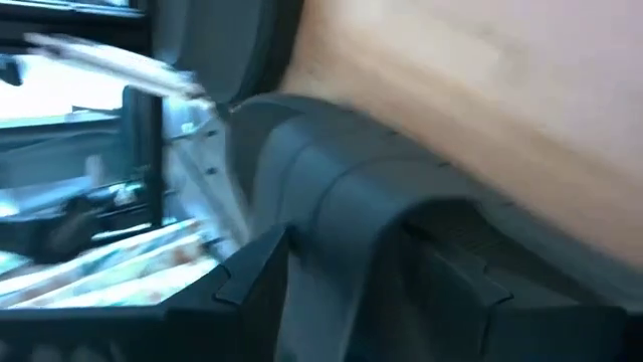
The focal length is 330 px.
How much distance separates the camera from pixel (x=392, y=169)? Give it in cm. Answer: Roughly 10.0 cm
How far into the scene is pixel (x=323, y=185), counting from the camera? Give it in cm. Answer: Roughly 10.5 cm
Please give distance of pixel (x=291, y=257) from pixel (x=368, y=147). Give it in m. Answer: Roughly 0.048 m
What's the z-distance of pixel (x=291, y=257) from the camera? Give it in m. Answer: Roughly 0.119 m
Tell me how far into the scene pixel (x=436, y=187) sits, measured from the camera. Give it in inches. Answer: Roughly 3.7 in
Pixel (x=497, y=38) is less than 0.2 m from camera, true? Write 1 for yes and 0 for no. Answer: 1
